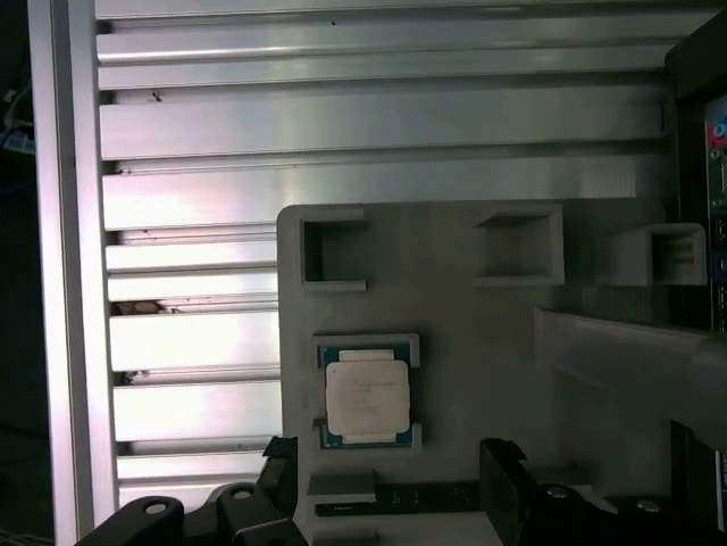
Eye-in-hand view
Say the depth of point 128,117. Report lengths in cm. about 25 cm
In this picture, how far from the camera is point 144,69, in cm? about 25 cm
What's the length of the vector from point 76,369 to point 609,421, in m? about 0.30 m
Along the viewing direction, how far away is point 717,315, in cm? about 23 cm
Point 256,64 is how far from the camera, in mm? about 251 mm
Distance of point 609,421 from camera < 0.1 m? no
